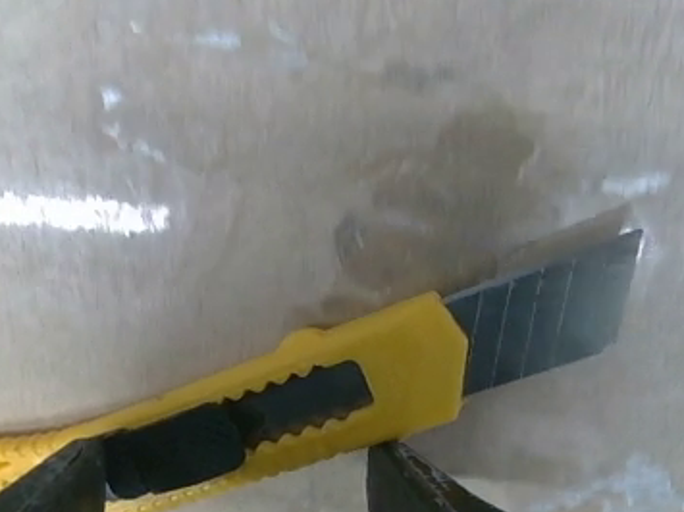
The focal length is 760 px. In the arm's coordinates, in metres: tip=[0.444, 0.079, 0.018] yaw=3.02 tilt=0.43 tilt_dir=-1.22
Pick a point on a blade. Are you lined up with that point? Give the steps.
Blade: pixel (548, 318)
Going straight down, the gripper lands at: (233, 451)
Offset right in the picture: about 0.053 m
Offset up in the picture: about 0.033 m
Picture right, in the arm's axes = (cos(yaw), sin(yaw)) = (cos(3.02), sin(3.02)) = (-0.993, 0.121)
Picture up, in the arm's axes = (-sin(yaw), cos(yaw)) = (-0.121, -0.993)
Move = offset right * picture right + offset up * picture up = 0.053 * (-0.993, 0.121) + 0.033 * (-0.121, -0.993) = (-0.057, -0.026) m
New position = tip + move = (0.444, 0.079) + (-0.057, -0.026) = (0.387, 0.053) m
Distance to move = sqrt((-0.057)^2 + (-0.026)^2) = 0.063 m
Lined up (within 0.02 m)? 0.063 >= 0.02, so no
